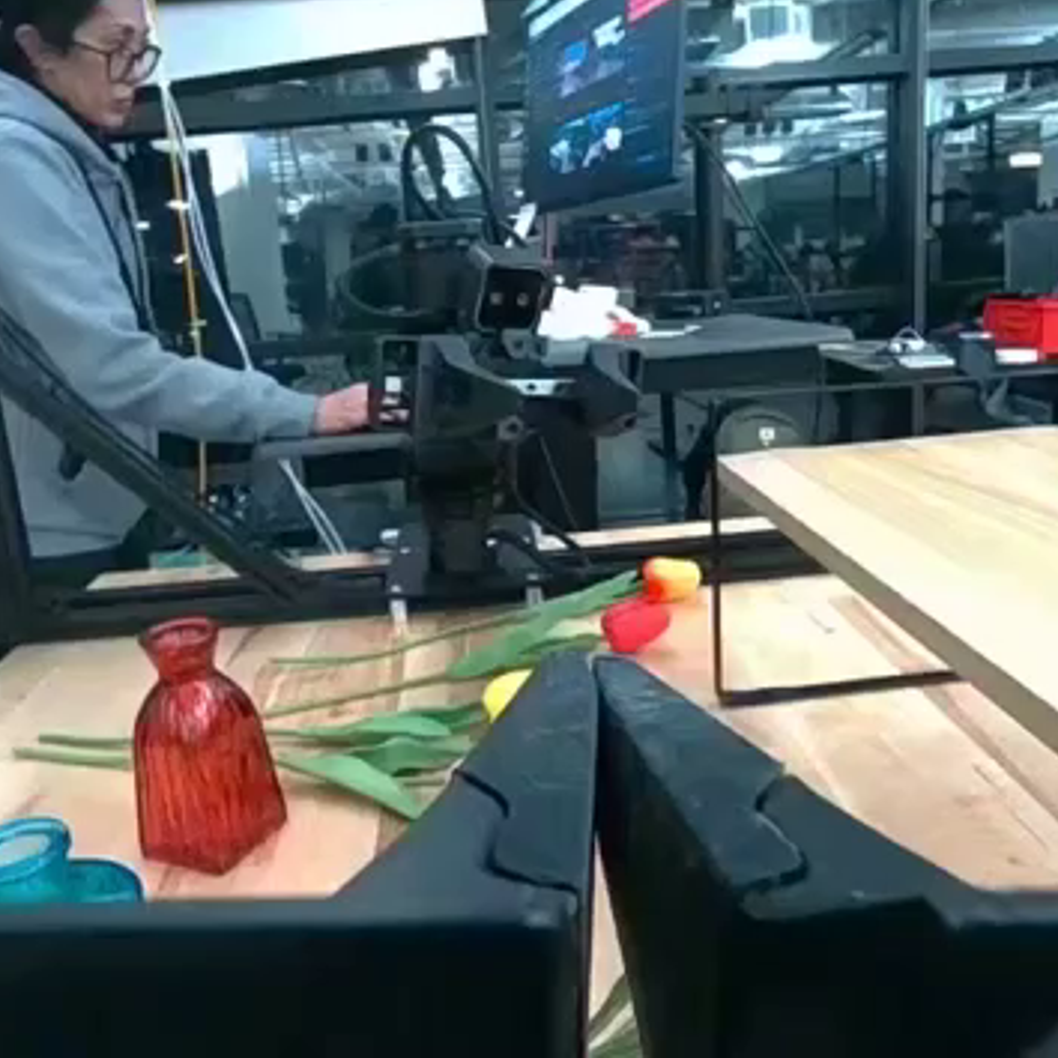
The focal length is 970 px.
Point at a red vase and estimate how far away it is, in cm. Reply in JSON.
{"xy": [210, 805], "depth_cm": 44.7}
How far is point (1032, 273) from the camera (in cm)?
335.4
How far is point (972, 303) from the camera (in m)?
3.85
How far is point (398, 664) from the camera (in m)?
0.67
